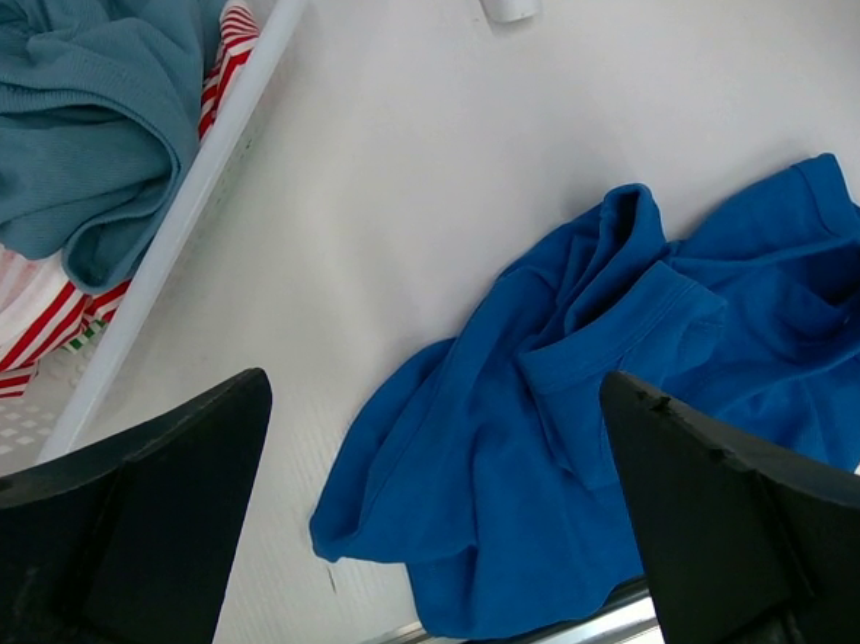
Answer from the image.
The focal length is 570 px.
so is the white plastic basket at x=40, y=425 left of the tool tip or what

yes

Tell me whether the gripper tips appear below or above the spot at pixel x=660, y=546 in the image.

above

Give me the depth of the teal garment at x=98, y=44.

roughly 254 millimeters

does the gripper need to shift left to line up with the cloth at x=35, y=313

yes

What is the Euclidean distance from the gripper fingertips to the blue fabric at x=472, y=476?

roughly 200 millimeters

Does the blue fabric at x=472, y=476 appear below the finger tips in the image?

yes

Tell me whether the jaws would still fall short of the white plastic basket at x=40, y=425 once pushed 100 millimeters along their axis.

no

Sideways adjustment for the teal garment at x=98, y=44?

left 158 millimeters

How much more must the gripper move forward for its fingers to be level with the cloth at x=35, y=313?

roughly 95 millimeters

